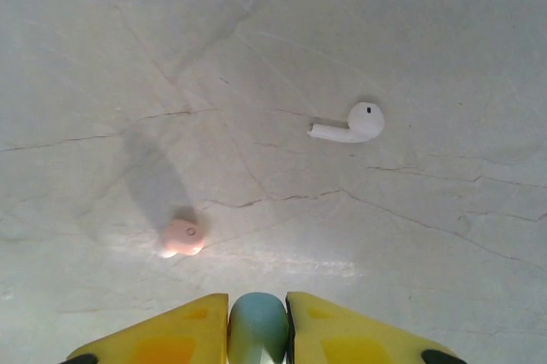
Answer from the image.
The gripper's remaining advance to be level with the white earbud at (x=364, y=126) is 88 mm.
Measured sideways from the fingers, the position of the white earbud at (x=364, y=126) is 47 mm right.
